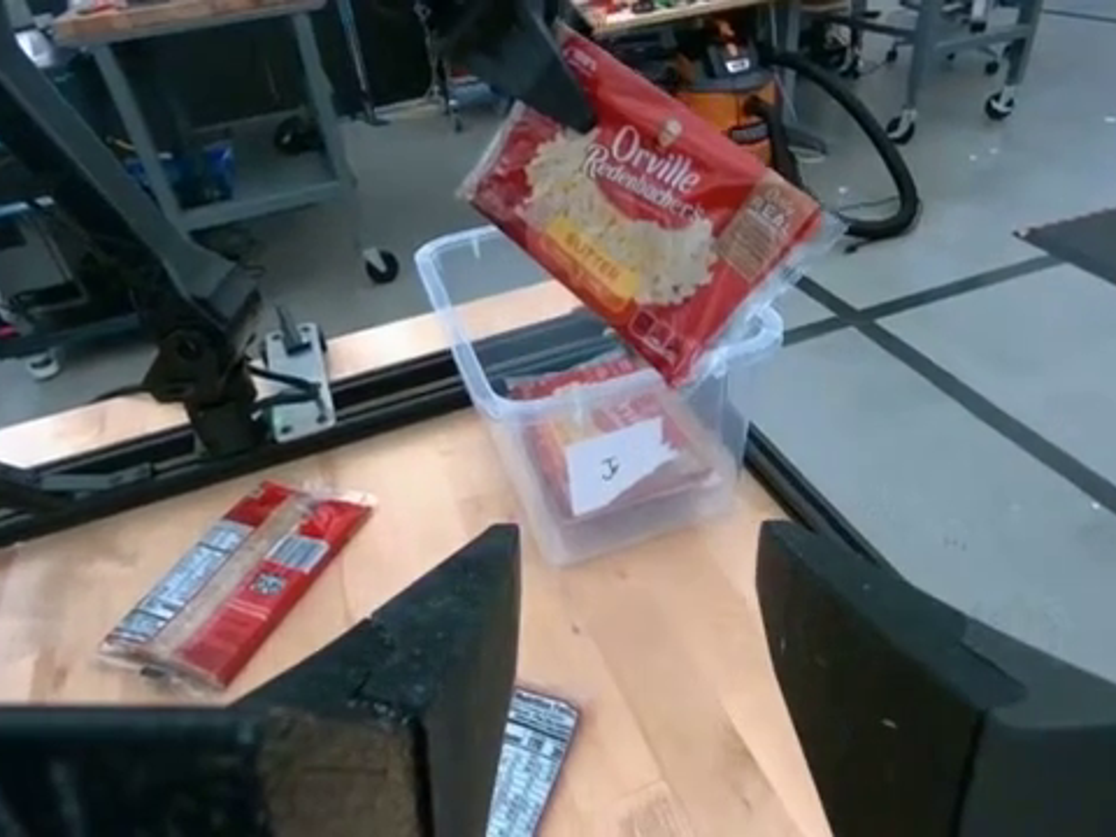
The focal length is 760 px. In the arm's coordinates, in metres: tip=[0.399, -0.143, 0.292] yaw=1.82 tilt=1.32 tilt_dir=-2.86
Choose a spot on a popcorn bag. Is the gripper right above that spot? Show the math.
Popcorn bag: at (677, 233)
Going straight down, the gripper lands: below the image
Offset right in the image ~ 0.035 m
Offset up in the image ~ 0.264 m
Image right, in the arm's axes = (cos(yaw), sin(yaw)) = (cos(1.82), sin(1.82)) = (-0.247, 0.969)
Image up, in the arm's axes = (-sin(yaw), cos(yaw)) = (-0.969, -0.247)
Move = offset right * image right + offset up * image up = 0.035 * (-0.247, 0.969) + 0.264 * (-0.969, -0.247) = (-0.264, -0.031) m
Goal = tip + move = (0.399, -0.143) + (-0.264, -0.031) = (0.135, -0.174) m
Distance to move = sqrt((-0.264)**2 + (-0.031)**2) = 0.266 m
Lined up (within 0.02 m)? 0.266 >= 0.02, so no
